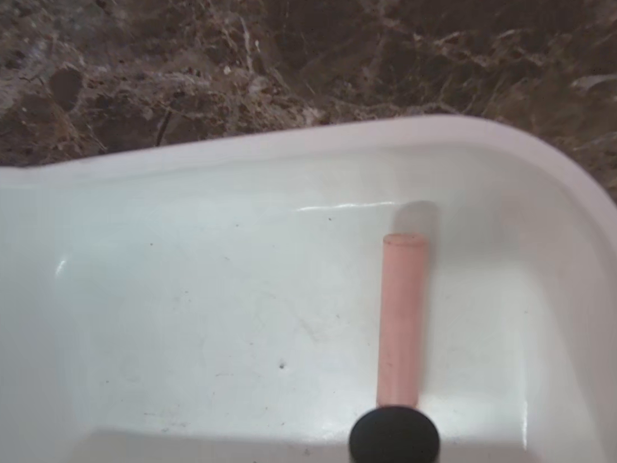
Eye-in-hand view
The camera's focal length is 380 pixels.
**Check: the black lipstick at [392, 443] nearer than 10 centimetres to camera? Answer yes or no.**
yes

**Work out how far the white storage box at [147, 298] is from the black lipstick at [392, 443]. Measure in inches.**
6

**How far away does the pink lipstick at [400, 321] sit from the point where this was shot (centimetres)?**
15

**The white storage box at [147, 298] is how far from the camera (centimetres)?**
19

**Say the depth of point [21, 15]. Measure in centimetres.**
20

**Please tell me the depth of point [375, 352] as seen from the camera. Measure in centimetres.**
16

